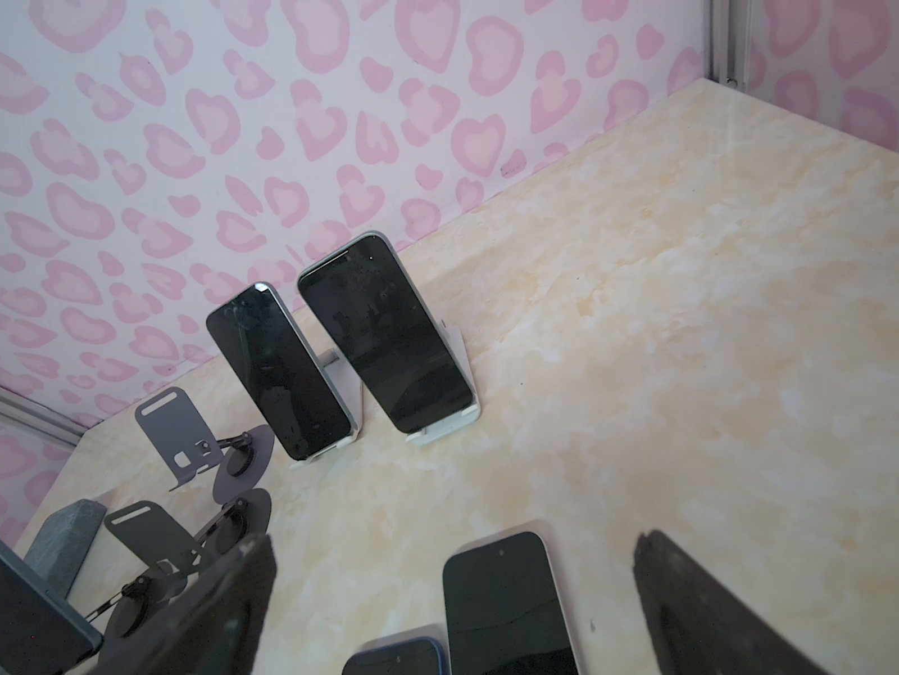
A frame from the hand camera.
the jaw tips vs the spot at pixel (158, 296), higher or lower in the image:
lower
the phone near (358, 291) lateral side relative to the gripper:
left
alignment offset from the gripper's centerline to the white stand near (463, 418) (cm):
0.9 right; 10.2 down
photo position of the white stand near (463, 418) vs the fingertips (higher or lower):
higher
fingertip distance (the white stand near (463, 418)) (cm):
21.1
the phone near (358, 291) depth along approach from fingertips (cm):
18.4
